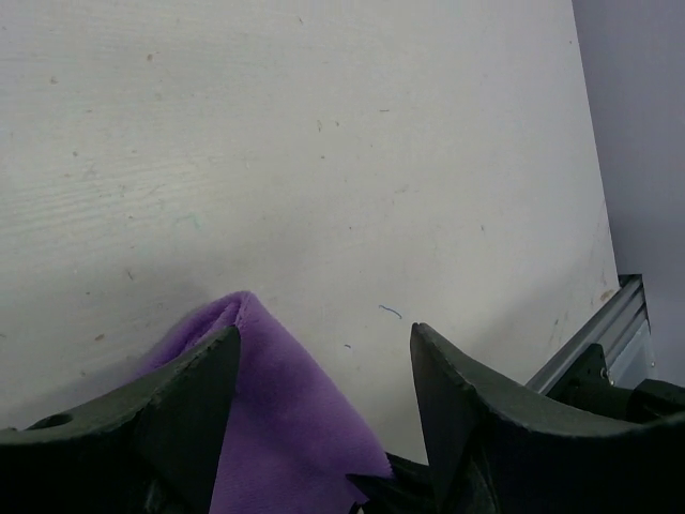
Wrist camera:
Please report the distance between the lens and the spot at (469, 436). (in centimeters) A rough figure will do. Close to 8 cm.
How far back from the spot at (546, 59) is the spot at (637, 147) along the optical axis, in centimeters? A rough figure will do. That's about 10 cm.
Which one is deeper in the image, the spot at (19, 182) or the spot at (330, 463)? The spot at (330, 463) lies farther out.
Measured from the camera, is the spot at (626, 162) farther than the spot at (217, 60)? Yes.
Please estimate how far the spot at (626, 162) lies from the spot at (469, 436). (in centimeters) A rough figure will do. 65 cm or so.
